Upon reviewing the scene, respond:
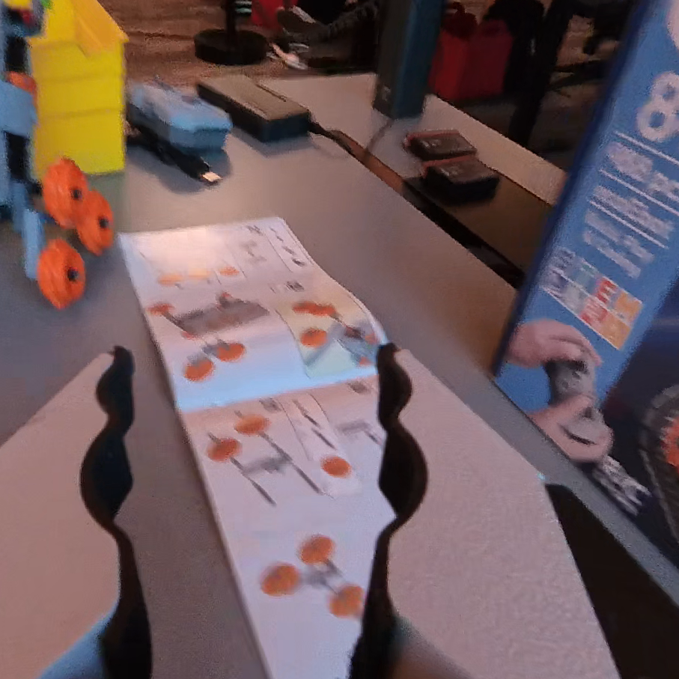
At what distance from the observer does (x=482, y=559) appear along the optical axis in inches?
3.13

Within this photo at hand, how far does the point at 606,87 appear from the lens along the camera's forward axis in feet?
0.866

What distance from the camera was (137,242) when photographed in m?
0.417

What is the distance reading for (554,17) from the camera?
233.7 centimetres

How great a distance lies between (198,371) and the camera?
1.013ft

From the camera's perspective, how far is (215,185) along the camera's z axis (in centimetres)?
50.8
